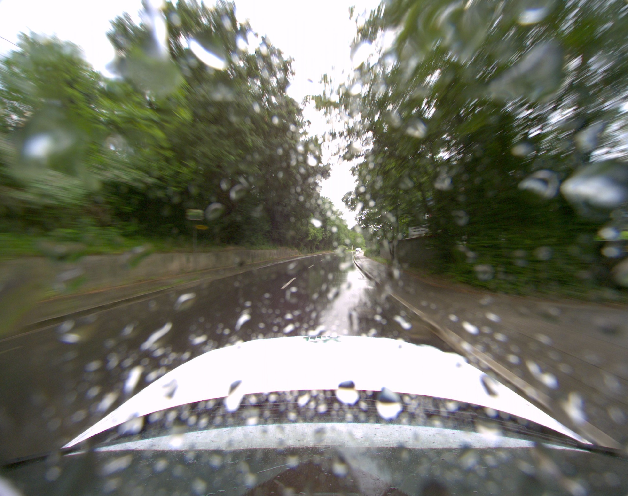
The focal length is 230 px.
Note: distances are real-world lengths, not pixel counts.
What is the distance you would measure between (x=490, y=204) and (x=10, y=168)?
46.0ft

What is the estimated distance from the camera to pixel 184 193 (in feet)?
39.9

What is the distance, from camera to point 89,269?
24.3ft

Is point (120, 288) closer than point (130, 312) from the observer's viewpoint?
Yes

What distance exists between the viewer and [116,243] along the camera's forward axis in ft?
28.6

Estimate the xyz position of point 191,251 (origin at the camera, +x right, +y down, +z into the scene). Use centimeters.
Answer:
(-703, 30, 1302)

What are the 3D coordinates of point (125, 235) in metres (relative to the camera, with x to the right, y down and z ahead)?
(-8.29, -0.47, 10.08)

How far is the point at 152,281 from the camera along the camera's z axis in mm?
9581

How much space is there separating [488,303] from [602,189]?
453cm

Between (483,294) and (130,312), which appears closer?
(483,294)

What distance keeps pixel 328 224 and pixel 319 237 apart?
302 inches

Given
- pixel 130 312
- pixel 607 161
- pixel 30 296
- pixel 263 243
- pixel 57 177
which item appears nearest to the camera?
pixel 30 296

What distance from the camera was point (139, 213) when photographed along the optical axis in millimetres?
12301

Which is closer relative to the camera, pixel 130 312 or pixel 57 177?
pixel 57 177

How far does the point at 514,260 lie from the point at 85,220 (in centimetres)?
1363

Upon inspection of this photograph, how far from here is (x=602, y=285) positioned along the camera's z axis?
7278 mm

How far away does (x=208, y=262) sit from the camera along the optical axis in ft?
47.9

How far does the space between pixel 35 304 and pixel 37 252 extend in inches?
53.3

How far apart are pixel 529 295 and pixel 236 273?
12961 millimetres

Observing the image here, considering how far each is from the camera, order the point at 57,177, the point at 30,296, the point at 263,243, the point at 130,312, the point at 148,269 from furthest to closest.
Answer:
1. the point at 263,243
2. the point at 148,269
3. the point at 130,312
4. the point at 57,177
5. the point at 30,296

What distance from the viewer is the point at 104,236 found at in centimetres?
839

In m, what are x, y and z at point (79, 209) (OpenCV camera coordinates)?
(-7.70, -1.19, 7.58)

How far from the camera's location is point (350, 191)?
12.8 meters
